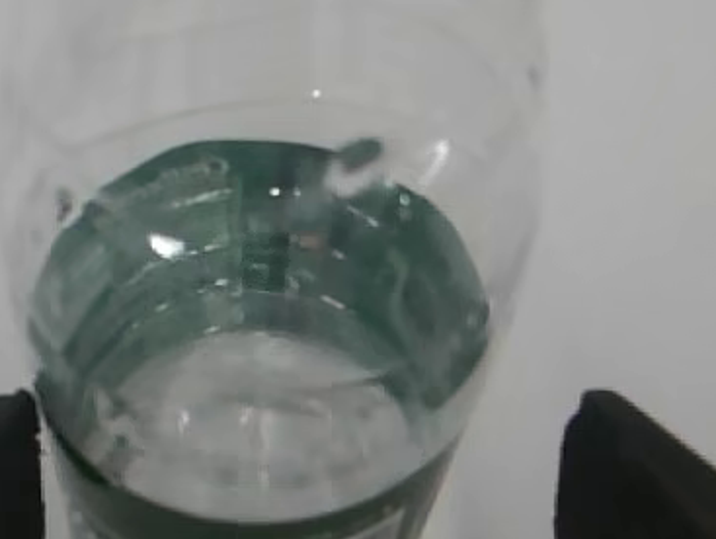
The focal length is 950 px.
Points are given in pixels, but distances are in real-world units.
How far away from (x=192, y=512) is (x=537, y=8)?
248mm

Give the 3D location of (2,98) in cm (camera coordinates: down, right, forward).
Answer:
(-4.8, -10.0, 26.3)

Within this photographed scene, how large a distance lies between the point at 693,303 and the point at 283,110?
12.0 centimetres

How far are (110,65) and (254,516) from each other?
20.1 cm

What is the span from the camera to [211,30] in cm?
29.3

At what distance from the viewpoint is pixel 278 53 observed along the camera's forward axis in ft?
0.946

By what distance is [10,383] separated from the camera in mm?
205

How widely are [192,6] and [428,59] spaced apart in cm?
7.7

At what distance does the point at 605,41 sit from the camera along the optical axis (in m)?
0.305

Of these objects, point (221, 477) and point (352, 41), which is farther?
point (352, 41)

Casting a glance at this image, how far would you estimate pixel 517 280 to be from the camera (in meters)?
0.238

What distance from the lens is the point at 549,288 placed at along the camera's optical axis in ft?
0.779

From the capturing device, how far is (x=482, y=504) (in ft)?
0.652

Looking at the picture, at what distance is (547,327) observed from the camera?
0.753 ft

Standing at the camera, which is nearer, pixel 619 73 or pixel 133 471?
pixel 133 471

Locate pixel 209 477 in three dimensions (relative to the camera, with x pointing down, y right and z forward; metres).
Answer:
(0.023, -0.016, 0.107)
